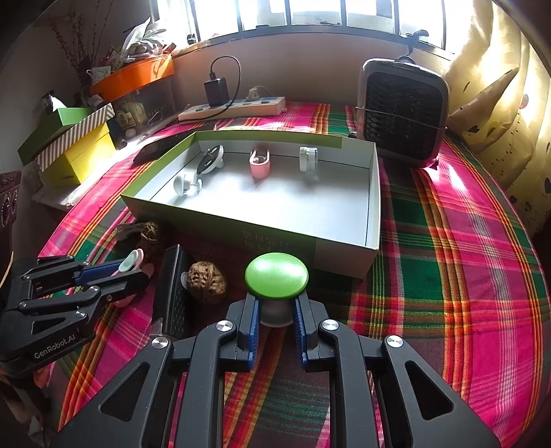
Is the green lid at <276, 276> less broad than 2 cm? no
Which way along the image's horizontal axis does the woven pink-and-green plaid cloth at <439, 265> need to go to meet the green lid? Reply with left or right. left
